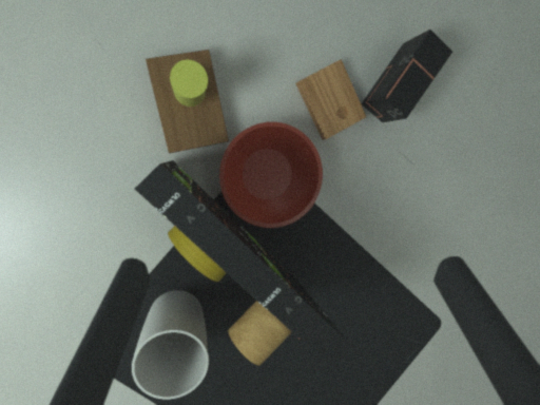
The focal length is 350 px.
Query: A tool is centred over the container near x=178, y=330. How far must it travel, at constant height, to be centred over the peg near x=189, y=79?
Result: 8.6 in
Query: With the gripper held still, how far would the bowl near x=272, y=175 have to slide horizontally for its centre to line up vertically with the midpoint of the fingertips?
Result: 1.7 in
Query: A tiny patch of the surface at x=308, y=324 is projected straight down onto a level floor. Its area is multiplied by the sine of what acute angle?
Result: 90 degrees
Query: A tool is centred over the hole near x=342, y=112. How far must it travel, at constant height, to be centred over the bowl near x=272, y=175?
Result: 3.8 in
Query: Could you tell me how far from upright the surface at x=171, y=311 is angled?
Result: 1 degree
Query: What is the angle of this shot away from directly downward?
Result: 15 degrees
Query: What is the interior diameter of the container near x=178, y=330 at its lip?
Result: 2.1 in
